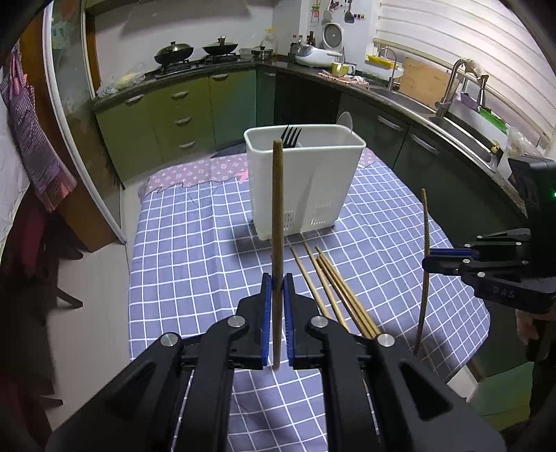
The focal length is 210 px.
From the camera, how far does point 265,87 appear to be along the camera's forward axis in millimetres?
1398

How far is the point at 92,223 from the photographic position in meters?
0.950

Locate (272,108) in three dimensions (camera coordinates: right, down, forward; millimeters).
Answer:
(-28, -914, 1458)

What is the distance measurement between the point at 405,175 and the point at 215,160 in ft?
2.583

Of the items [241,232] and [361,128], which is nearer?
[241,232]

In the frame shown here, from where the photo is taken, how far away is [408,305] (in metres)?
0.265

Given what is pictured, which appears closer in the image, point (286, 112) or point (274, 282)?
point (274, 282)

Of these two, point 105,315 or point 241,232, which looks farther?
point 105,315

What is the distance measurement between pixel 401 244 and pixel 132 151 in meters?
1.752

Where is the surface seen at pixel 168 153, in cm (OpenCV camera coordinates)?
(-88.4, -60.5, 151.6)

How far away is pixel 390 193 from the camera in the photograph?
0.429m

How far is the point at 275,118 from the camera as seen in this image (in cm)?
149.6

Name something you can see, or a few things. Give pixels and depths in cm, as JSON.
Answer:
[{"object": "white utensil holder", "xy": [306, 184], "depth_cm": 26.0}, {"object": "checked tablecloth", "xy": [195, 243], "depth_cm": 32.4}, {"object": "brown chopstick", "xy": [277, 216], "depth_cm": 11.5}, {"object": "black fork", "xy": [291, 136], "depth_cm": 26.3}]

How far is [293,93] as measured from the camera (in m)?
1.192

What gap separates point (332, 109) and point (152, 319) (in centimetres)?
118.1

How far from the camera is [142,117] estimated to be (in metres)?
1.164

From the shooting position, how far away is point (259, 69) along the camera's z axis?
4.384 ft

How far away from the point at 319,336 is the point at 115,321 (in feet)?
4.108
